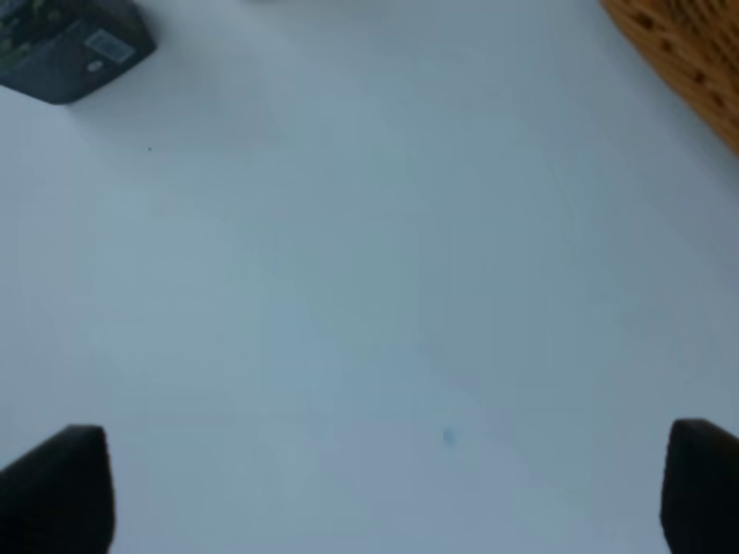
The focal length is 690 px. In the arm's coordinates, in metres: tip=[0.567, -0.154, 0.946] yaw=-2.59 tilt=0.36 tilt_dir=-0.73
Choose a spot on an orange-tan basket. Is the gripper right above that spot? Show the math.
Orange-tan basket: pixel (707, 72)
Where the gripper would land: (426, 322)
Error right in the picture ≈ 0.121 m
Error up in the picture ≈ 0.111 m
Picture right, in the arm's axes = (cos(yaw), sin(yaw)) = (cos(-2.59), sin(-2.59)) = (-0.852, -0.524)
Picture up, in the arm's axes = (-sin(yaw), cos(yaw)) = (0.524, -0.852)
Move = error right × picture right + error up × picture up = 0.121 × (-0.852, -0.524) + 0.111 × (0.524, -0.852) = (-0.045, -0.158) m
Target = tip + move = (0.567, -0.154) + (-0.045, -0.158) = (0.522, -0.312) m
Distance to move = √((-0.045)² + (-0.158)²) = 0.164 m
Lined up (within 0.02 m)? 0.164 ≥ 0.02, so no
